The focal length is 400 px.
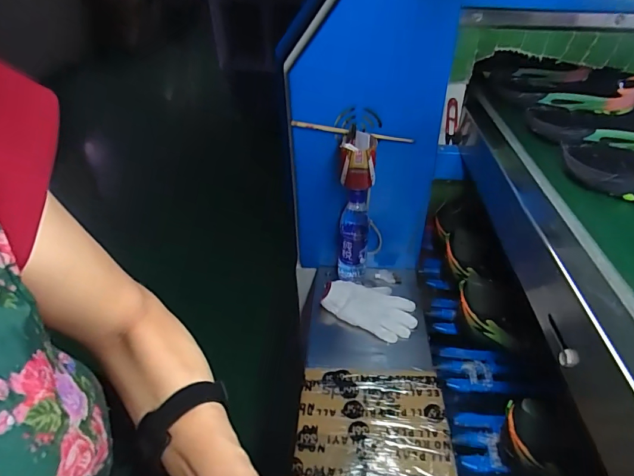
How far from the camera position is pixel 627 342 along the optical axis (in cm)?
30.5

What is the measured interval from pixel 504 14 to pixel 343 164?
356 mm

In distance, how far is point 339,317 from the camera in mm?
818

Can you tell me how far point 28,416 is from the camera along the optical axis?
0.678ft

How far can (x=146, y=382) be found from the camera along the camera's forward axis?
0.352 m

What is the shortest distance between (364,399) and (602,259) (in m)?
0.437

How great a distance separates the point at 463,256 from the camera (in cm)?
89.2

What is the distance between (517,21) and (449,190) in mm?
344

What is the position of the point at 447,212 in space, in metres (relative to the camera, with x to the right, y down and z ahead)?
(0.305, -0.060, 0.919)

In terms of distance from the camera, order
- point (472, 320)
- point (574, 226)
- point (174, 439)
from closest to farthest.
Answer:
1. point (174, 439)
2. point (574, 226)
3. point (472, 320)

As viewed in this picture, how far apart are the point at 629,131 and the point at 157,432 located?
70.6 centimetres

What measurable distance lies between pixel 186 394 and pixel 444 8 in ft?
2.217

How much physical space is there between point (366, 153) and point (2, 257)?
562 mm

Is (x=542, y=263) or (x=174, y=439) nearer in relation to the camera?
(x=174, y=439)

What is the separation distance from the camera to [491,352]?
0.786 m

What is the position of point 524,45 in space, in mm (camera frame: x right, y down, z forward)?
(357, -332, 666)

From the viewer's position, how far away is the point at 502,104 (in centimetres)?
71.9

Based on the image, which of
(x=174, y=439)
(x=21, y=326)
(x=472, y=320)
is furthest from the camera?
(x=472, y=320)

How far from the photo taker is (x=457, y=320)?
0.850 m

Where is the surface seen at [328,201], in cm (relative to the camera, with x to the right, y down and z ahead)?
(2.5, -7.5, 85.1)

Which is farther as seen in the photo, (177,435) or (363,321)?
(363,321)

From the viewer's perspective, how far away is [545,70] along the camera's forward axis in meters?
0.824
